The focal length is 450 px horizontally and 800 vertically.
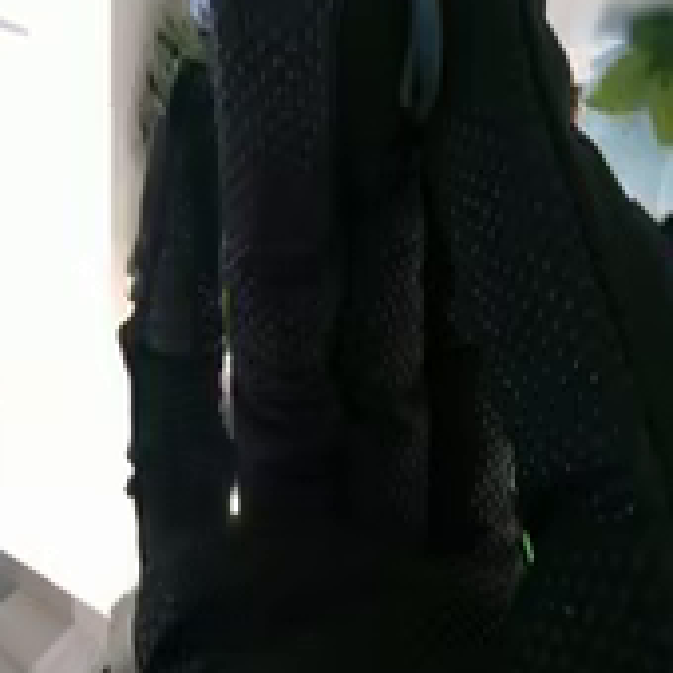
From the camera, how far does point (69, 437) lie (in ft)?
9.067

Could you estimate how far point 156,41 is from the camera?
2.691 metres

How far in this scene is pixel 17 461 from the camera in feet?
9.466

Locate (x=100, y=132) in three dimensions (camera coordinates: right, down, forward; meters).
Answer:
(-1.373, -0.667, 2.512)

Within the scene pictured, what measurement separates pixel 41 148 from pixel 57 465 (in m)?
1.123

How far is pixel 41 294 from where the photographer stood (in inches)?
106.60

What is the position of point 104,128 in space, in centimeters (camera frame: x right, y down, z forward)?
(-134.6, -67.8, 250.5)

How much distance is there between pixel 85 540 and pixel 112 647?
43.9cm

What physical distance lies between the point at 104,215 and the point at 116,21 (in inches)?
24.74

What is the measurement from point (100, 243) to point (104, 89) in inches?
19.90

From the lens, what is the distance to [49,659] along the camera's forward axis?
2.809m

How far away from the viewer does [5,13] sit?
255.0 cm

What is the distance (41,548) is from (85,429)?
0.636 metres

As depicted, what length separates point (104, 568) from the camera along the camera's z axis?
110.67 inches

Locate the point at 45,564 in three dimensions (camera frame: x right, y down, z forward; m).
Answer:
(-1.929, 0.848, 2.920)

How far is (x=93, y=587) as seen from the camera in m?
2.851

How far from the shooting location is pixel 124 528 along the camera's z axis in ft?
8.985
